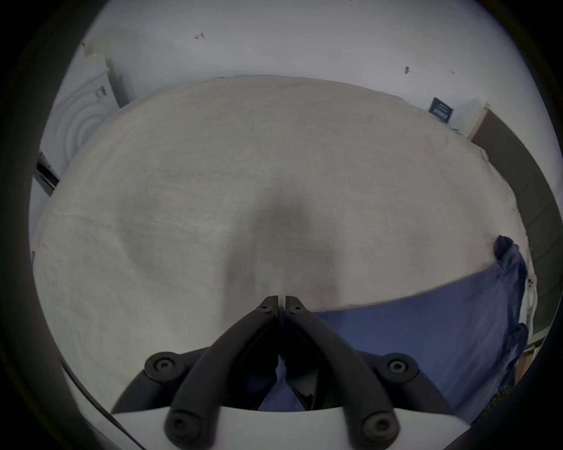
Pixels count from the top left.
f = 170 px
<question>the depth at pixel (147, 300)?</question>
<answer>10.2 cm</answer>
<question>Taking depth into account, what's the distance between pixel (409, 200) and pixel (182, 194)?</question>
<answer>26.3 cm</answer>
<question>Can you tell how far pixel (409, 200) is from the camera?</question>
<answer>16.4 cm</answer>
<question>How far into the scene is pixel (269, 215), counting from the camera?</question>
<answer>14.5 cm</answer>
<question>Tell me the distance from the viewpoint to pixel (377, 245).</question>
<answer>13.5 cm</answer>
<question>Between pixel (209, 297) and pixel (147, 199), how much farther out is the latter?</question>
<answer>4.1 cm</answer>
